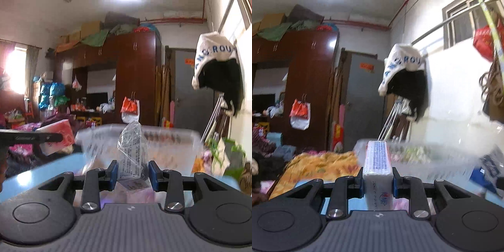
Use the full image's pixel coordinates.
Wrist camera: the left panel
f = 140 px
[request] How much further from the camera does the dark wardrobe seen at (x=135, y=77) appear to be than the pale blue tabletop seen at (x=44, y=172)? (in cm) Answer in a sentence.
[reply] Relative to the camera, the dark wardrobe seen at (x=135, y=77) is deeper than the pale blue tabletop seen at (x=44, y=172) by 215 cm.
[request] is the point at (x=189, y=119) behind the point at (x=47, y=100) depth-wise
(Y/N)
[reply] N
[request] Find the distance between the point at (x=188, y=24) and the camera. (in cm) Answer in a sentence.
[reply] The point at (x=188, y=24) sits 239 cm from the camera.
[request] Is the point at (x=145, y=92) farther from the camera than the point at (x=43, y=39), or is it the other way around? Answer in a sentence.
[reply] Given the point at (x=145, y=92) and the point at (x=43, y=39), the farther one from the lens is the point at (x=43, y=39).
[request] How far does the camera sit from the point at (x=180, y=16)? (in cm) Answer in a sentence.
[reply] The point at (x=180, y=16) is at a depth of 232 cm.
[request] Could you check if the point at (x=48, y=111) is closer to the camera than 630 cm? (Y/N)
[reply] Y
[request] Kindly provide the distance between the point at (x=47, y=100) and the point at (x=43, y=39). (in cm) Answer in a sentence.
[reply] The real-world distance between the point at (x=47, y=100) and the point at (x=43, y=39) is approximately 188 cm.
